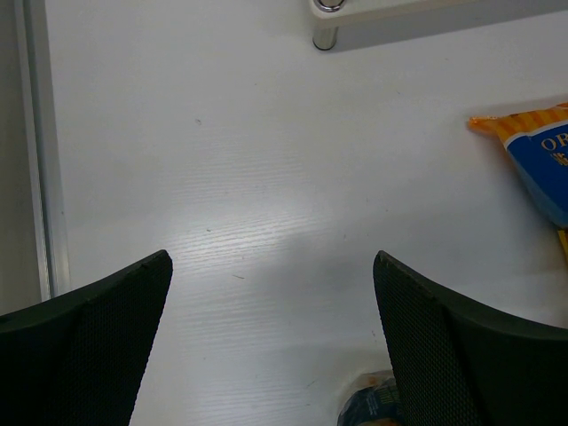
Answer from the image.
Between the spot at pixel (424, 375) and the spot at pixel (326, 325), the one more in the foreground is the spot at pixel (424, 375).
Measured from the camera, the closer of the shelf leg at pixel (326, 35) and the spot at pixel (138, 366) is the spot at pixel (138, 366).
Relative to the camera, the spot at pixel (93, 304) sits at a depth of 9.0 centimeters.
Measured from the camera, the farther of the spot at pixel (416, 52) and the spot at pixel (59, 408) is the spot at pixel (416, 52).
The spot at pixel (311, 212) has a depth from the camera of 36.0 centimeters.
